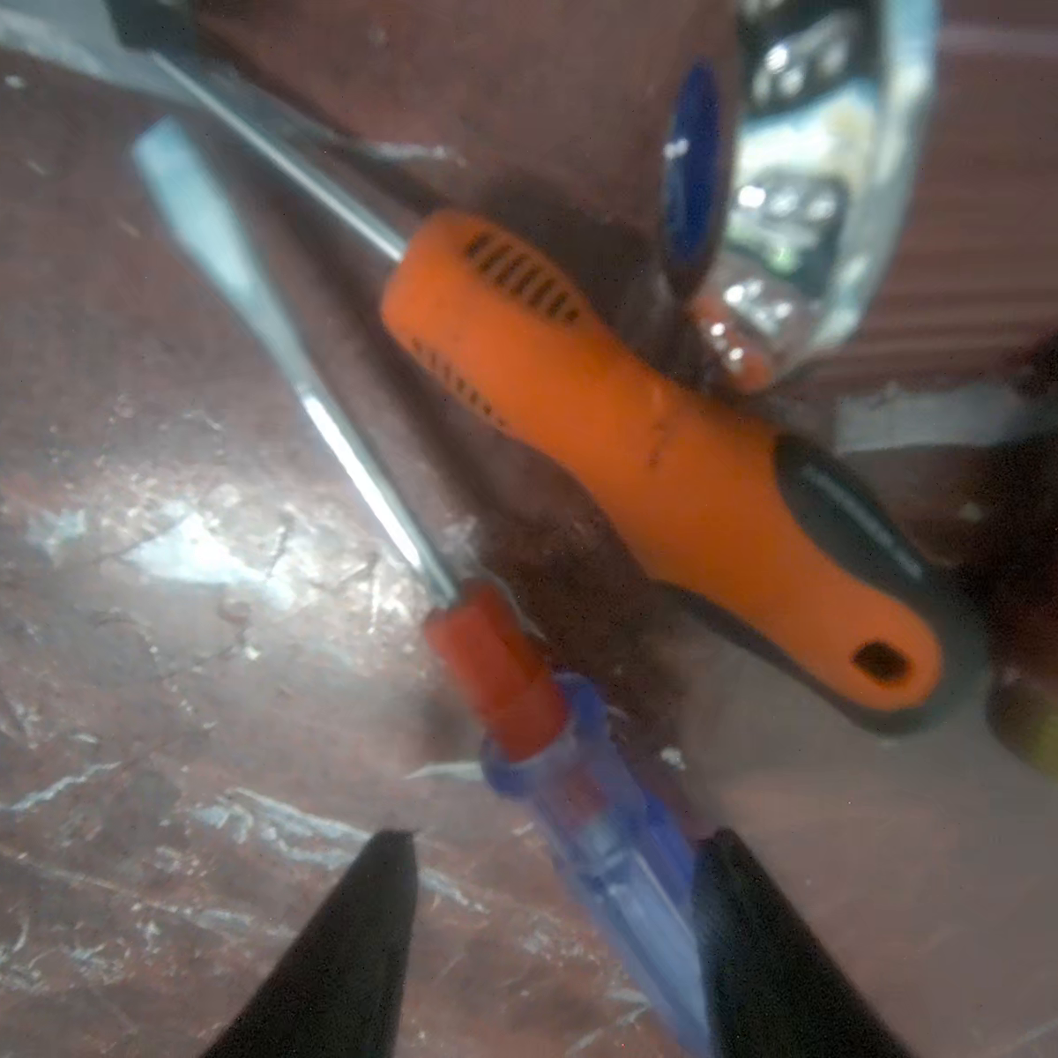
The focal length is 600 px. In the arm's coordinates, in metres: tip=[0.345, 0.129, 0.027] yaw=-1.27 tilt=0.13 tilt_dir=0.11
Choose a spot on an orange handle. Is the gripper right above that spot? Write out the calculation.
Orange handle: pixel (744, 519)
Going straight down, the gripper lands at: (553, 787)
Offset right in the picture ≈ 0.021 m
Offset up in the picture ≈ 0.057 m
Picture right, in the arm's axes = (cos(yaw), sin(yaw)) = (cos(-1.27), sin(-1.27)) = (0.296, -0.955)
Picture up, in the arm's axes = (-sin(yaw), cos(yaw)) = (0.955, 0.296)
Move = offset right × picture right + offset up × picture up = 0.021 × (0.296, -0.955) + 0.057 × (0.955, 0.296) = (0.061, -0.003) m
Target = tip + move = (0.345, 0.129) + (0.061, -0.003) = (0.406, 0.126) m
Distance to move = √(0.061² + (-0.003)²) = 0.061 m
Lined up (within 0.02 m)? 0.061 ≥ 0.02, so no
